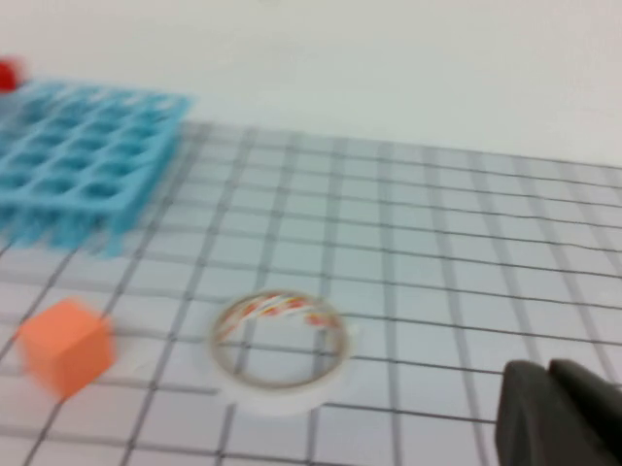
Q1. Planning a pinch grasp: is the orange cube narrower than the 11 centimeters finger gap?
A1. Yes.

